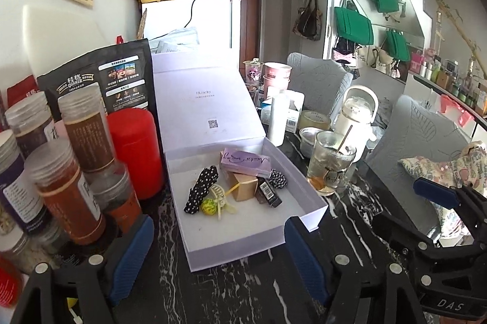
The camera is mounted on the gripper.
Prompt: Right or left: which way would the red canister need to move to be horizontally centred in the frame? Format: JSON
Response: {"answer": "right"}

Prompt: To get the red canister over to the purple carton at <235, 161>, would it have to go right or left in the image? Format: JSON
Response: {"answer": "right"}

